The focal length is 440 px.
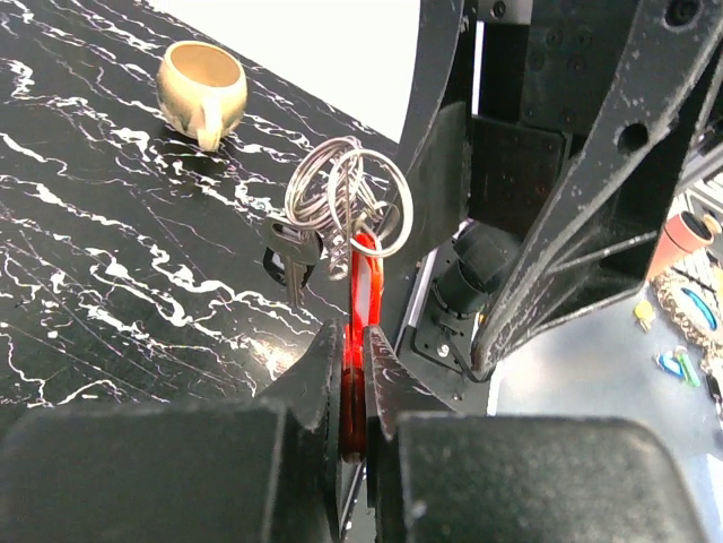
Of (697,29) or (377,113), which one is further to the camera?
(377,113)

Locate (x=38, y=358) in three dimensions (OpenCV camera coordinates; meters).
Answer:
(-0.267, 0.068, 0.359)

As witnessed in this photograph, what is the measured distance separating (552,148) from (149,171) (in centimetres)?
46.4

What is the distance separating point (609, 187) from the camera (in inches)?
5.07

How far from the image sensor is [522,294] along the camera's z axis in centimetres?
13.6

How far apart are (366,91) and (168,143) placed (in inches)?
13.07

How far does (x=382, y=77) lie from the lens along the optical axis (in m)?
0.691

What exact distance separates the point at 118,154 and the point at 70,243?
13.2cm

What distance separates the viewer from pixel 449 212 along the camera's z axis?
199mm

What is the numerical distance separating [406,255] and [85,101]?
524 mm

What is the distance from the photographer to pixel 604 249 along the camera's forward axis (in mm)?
150

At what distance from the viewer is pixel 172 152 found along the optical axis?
529 mm

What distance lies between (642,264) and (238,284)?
1.266 ft

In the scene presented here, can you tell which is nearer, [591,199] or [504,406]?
[591,199]

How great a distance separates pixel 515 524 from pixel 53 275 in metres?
0.471

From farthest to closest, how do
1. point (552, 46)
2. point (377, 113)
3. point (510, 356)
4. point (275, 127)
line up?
point (377, 113), point (275, 127), point (510, 356), point (552, 46)

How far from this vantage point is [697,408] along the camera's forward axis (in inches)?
25.47

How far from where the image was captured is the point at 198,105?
48.9 centimetres

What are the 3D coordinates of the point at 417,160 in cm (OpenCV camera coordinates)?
(2.1, -4.4, 16.8)

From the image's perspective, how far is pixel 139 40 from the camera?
615 mm

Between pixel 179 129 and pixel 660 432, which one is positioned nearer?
pixel 179 129

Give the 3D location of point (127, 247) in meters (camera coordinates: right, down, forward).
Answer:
(-0.238, -0.029, 0.441)

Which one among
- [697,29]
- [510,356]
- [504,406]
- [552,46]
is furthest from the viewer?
[510,356]
